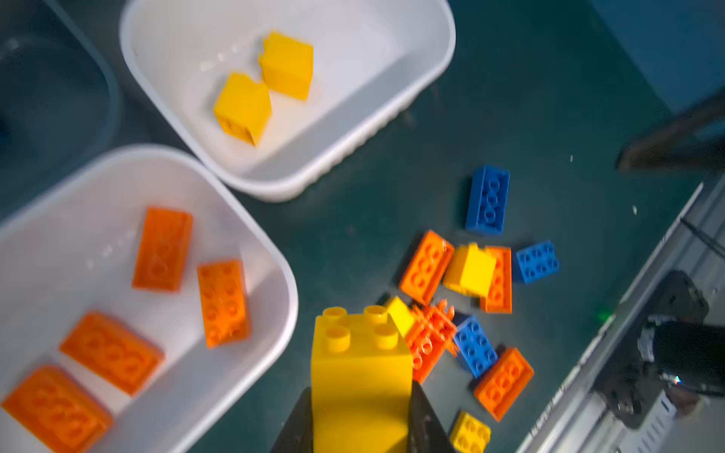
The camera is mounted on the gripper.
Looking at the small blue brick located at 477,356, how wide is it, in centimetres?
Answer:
That'd be about 3.6 centimetres.
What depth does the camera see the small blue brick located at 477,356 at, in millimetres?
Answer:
Looks like 258 millimetres.
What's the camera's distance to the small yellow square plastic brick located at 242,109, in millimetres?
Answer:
212 millimetres from the camera.
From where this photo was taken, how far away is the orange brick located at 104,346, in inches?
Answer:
Depth: 7.7 inches.
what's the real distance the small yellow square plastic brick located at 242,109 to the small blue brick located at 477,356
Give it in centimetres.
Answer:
Approximately 30.6 centimetres.
